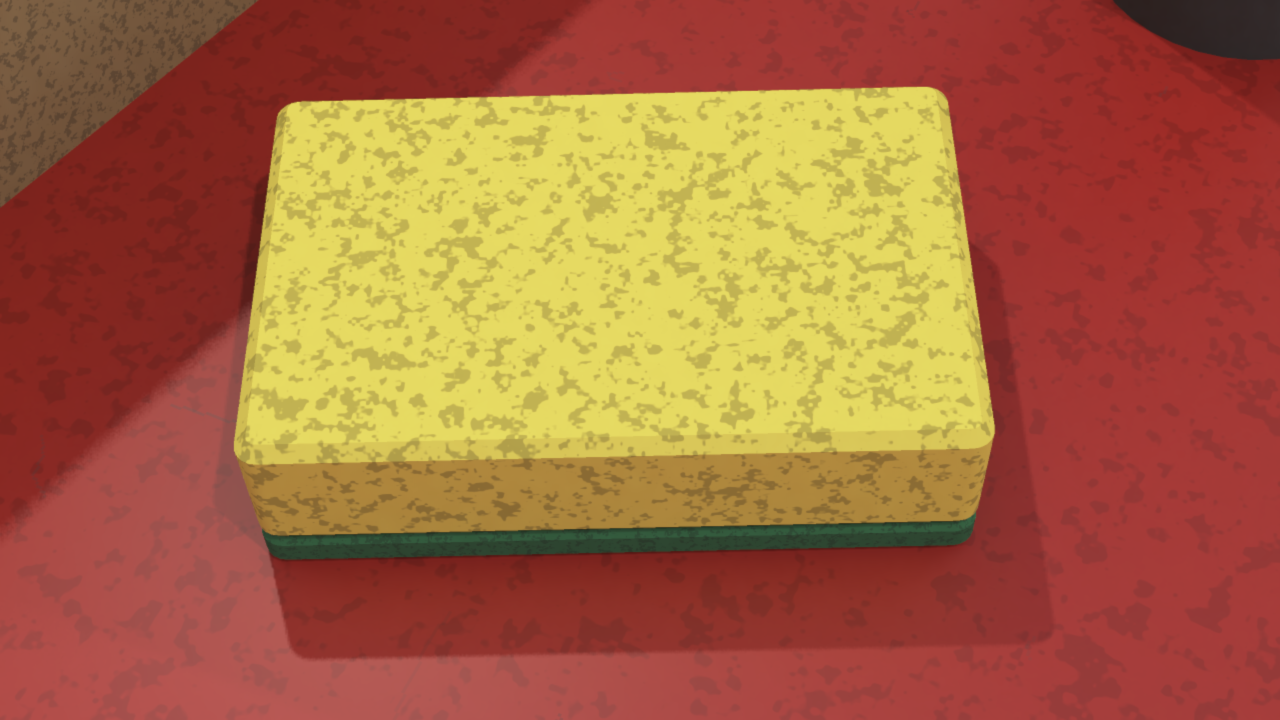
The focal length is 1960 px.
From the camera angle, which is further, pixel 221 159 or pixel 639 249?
pixel 221 159

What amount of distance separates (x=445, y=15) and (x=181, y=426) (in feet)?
0.32

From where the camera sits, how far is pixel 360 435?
10.76 inches

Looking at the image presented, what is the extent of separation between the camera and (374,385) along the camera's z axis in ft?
0.91

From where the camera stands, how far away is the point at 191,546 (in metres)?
0.30

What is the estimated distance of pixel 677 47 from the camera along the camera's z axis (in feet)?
1.17

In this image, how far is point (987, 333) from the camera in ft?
1.04

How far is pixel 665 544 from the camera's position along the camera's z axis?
0.958 ft

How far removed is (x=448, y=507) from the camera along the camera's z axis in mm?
283

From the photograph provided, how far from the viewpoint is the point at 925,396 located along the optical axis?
0.28 meters

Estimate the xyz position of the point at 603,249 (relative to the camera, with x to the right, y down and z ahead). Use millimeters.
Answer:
(-5, -16, 292)

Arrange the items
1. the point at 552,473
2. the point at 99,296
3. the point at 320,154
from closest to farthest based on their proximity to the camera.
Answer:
the point at 552,473, the point at 320,154, the point at 99,296

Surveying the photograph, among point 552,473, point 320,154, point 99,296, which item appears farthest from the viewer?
point 99,296

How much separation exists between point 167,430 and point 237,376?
0.01 meters

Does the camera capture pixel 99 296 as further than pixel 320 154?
Yes

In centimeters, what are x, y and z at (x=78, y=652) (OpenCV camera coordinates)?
(-8.2, 4.3, 28.7)

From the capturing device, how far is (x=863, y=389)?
0.905 ft

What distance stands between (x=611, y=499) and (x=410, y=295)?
42 millimetres

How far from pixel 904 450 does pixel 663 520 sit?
0.124 feet

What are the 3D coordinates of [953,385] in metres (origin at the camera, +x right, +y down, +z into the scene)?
(0.044, 0.004, 0.276)

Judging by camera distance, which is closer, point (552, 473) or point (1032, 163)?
point (552, 473)

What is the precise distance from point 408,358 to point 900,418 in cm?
7.1

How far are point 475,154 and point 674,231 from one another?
0.04 meters
